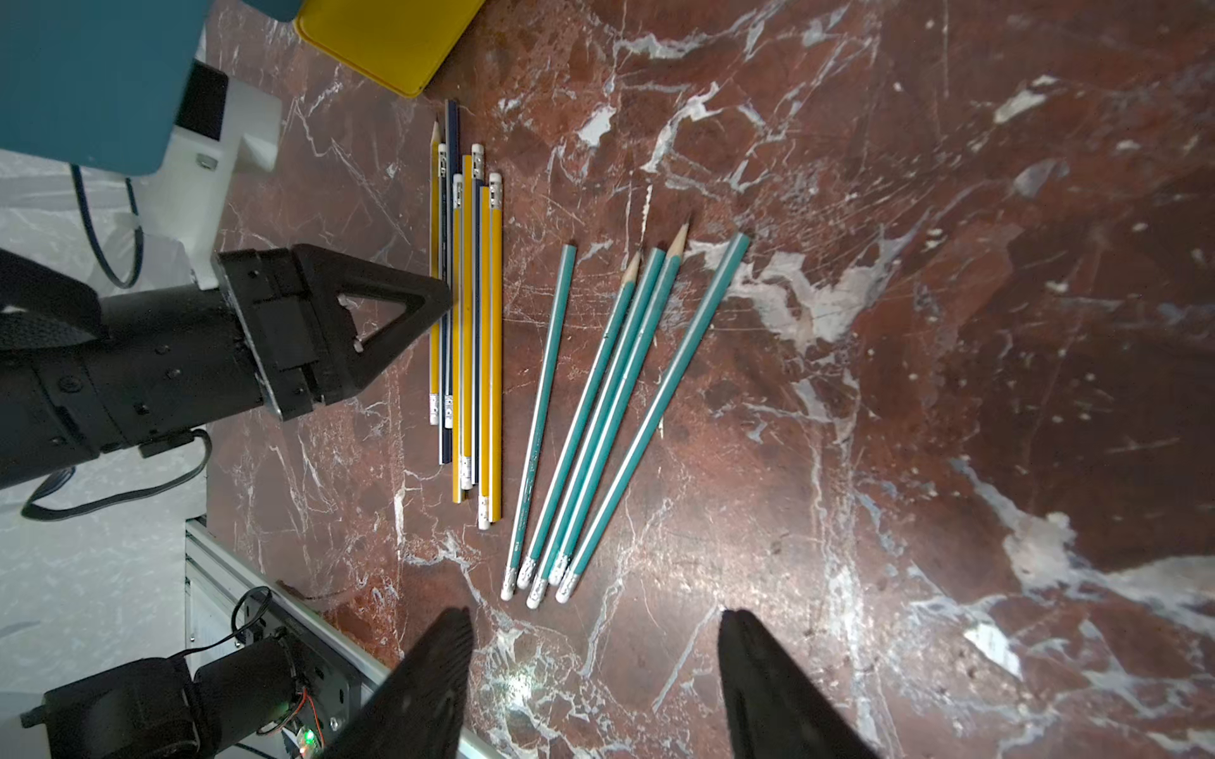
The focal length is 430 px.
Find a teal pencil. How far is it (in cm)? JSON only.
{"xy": [740, 243], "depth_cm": 17.3}
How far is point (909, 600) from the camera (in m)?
0.150
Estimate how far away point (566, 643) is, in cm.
23.1
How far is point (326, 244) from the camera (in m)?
0.356
